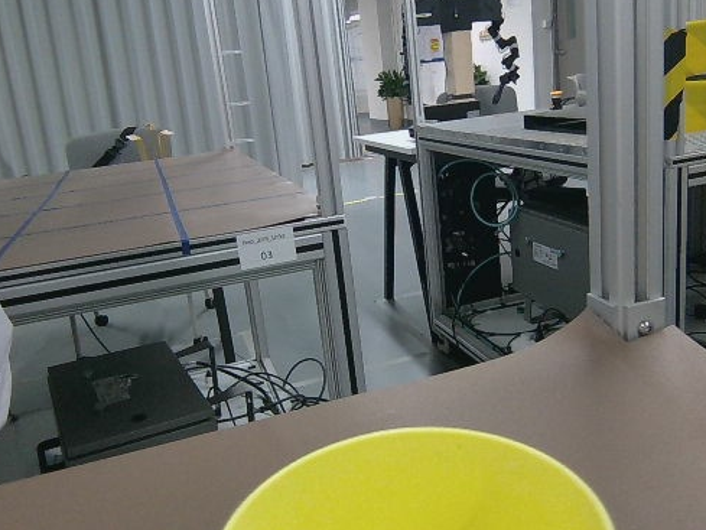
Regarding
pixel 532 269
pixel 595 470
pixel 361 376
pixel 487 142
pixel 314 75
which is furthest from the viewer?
pixel 532 269

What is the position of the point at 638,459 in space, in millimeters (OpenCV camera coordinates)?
(126, 86, 292)

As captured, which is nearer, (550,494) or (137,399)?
(550,494)

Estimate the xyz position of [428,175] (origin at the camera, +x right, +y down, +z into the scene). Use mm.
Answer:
(263, -314, 2332)

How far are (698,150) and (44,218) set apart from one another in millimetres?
1184

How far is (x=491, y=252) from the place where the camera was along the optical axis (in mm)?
2538

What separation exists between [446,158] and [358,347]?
141.3 cm

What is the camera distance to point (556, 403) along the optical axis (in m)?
0.346

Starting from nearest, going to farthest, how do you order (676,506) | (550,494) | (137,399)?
1. (550,494)
2. (676,506)
3. (137,399)

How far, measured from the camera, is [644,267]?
1.262ft

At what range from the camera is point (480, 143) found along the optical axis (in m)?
1.830

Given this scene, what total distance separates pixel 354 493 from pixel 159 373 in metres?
1.596

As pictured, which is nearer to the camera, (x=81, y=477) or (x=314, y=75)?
(x=81, y=477)

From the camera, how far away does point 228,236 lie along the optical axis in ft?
3.121

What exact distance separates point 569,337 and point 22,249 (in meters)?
0.855

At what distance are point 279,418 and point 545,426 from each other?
14.3cm

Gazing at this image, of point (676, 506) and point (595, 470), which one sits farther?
point (595, 470)

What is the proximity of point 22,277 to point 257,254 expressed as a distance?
301 mm

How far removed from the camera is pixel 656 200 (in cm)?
37.5

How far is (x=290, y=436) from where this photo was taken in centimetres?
35.4

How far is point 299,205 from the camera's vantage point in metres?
1.098

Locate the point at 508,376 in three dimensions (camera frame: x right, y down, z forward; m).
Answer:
(0.089, 0.063, 0.380)

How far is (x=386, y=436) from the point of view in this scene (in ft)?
0.563
